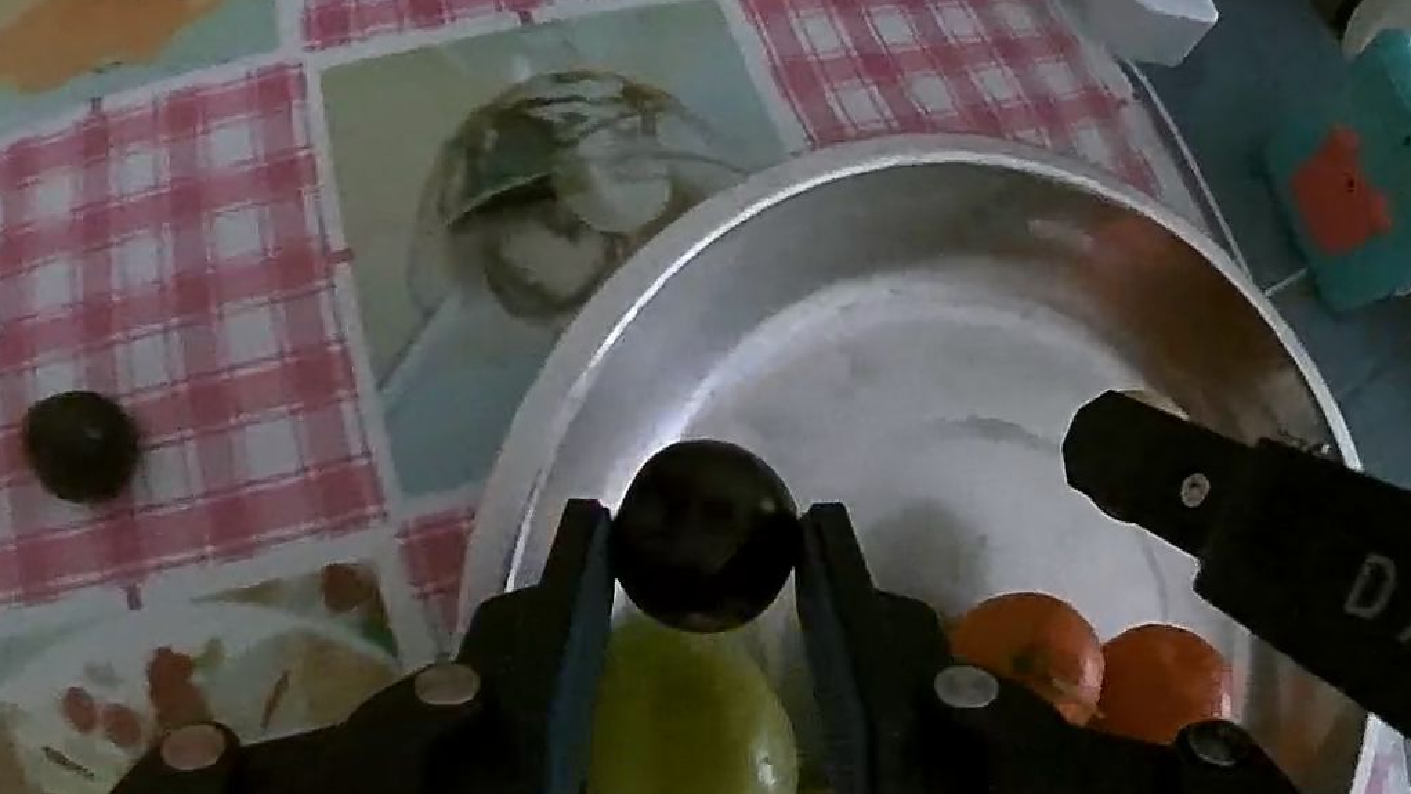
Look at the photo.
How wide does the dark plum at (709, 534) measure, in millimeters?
26 millimeters
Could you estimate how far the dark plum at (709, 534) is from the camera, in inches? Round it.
4 inches
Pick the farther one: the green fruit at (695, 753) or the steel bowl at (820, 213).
The steel bowl
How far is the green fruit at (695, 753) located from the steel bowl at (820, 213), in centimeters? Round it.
11 centimeters
